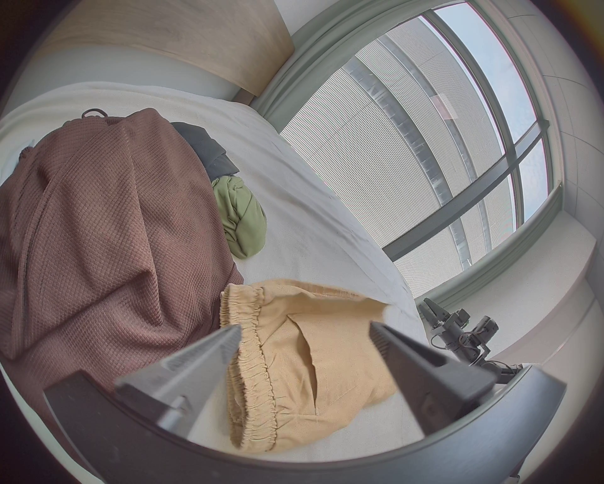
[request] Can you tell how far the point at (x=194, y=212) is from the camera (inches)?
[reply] The point at (x=194, y=212) sits about 6.1 inches away.
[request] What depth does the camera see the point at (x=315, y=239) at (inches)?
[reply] Close to 16.1 inches.
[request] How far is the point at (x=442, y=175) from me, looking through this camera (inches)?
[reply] 39.7 inches from the camera.
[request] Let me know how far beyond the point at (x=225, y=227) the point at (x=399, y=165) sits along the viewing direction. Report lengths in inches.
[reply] 32.8 inches more distance.
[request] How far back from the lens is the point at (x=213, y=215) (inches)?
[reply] Somewhere near 7.2 inches.
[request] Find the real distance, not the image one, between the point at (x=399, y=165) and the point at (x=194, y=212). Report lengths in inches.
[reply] Approximately 52.2 inches.
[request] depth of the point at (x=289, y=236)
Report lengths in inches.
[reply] The point at (x=289, y=236) sits about 13.3 inches away.
